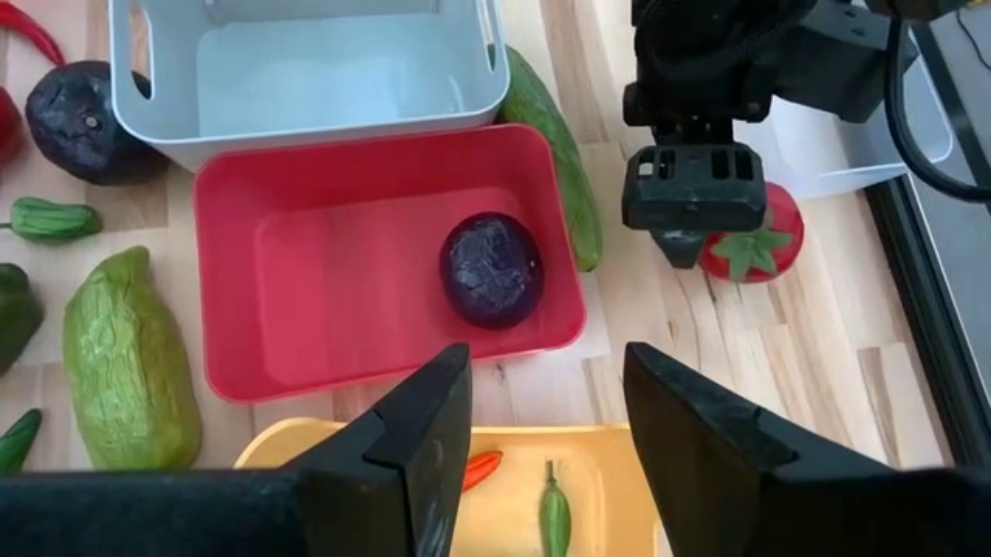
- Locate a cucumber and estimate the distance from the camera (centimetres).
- (558, 144), 30.9 cm
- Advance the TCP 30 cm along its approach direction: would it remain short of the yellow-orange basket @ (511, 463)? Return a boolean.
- False
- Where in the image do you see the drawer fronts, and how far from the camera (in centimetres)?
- I can't see the drawer fronts here.
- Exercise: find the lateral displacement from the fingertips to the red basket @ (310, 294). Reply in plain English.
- The off-center distance of the red basket @ (310, 294) from the gripper centerline is 12.8 cm to the left.
